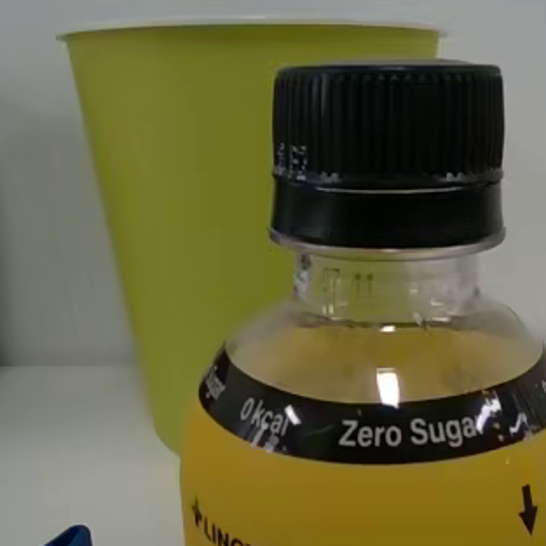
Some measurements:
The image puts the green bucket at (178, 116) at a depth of 30 centimetres.
